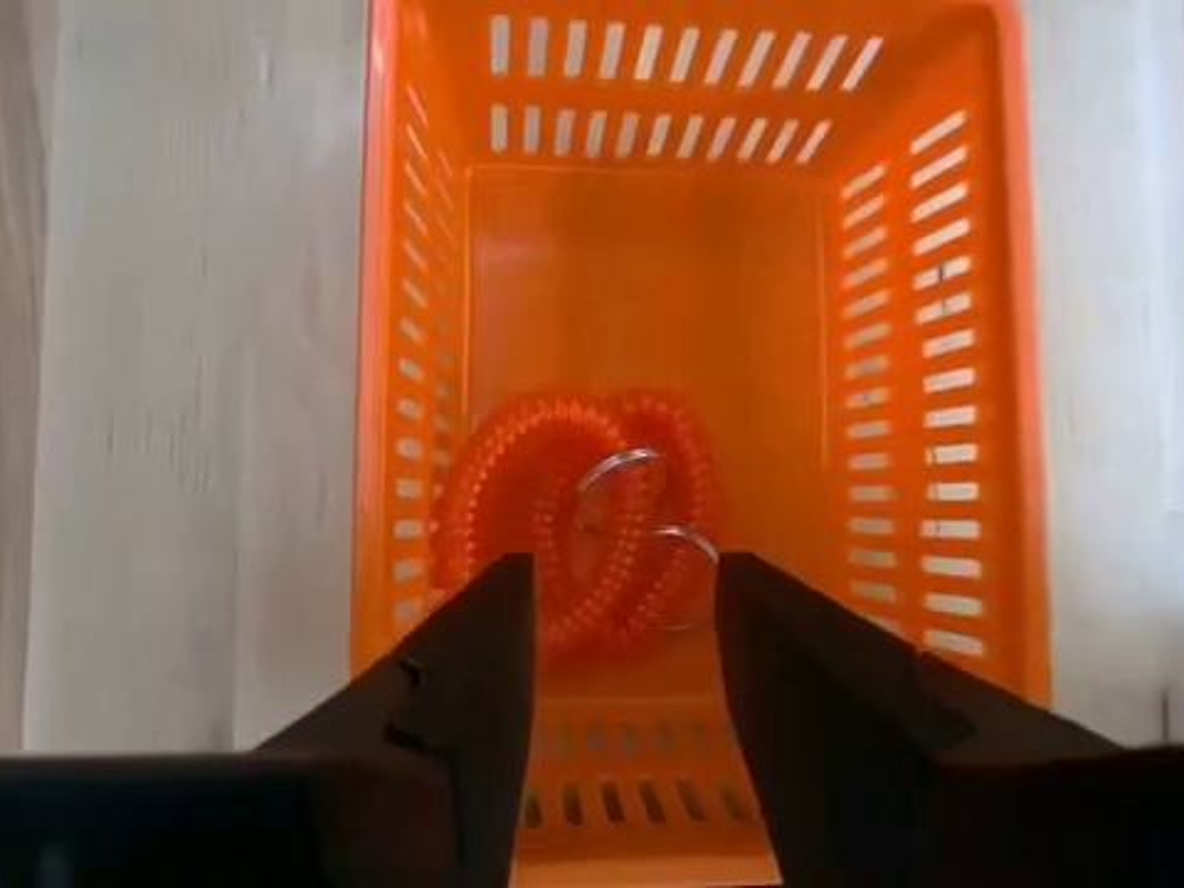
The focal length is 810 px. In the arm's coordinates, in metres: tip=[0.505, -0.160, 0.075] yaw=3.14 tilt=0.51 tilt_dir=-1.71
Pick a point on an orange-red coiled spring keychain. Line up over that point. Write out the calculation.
Orange-red coiled spring keychain: pixel (566, 452)
Going straight down, the gripper lands at: (587, 577)
Error right in the image ≈ -0.005 m
Error up in the image ≈ 0.025 m
Image right, in the arm's axes = (cos(yaw), sin(yaw)) = (cos(3.14), sin(3.14)) = (-1.000, 0.002)
Image up, in the arm's axes = (-sin(yaw), cos(yaw)) = (-0.002, -1.000)
Move = error right × image right + error up × image up = -0.005 × (-1.000, 0.002) + 0.025 × (-0.002, -1.000) = (0.005, -0.025) m
Target = tip + move = (0.505, -0.160) + (0.005, -0.025) = (0.510, -0.185) m
Length of the move = √(0.005² + (-0.025)²) = 0.025 m
Already lined up (within 0.02 m)? 0.025 ≥ 0.02, so no
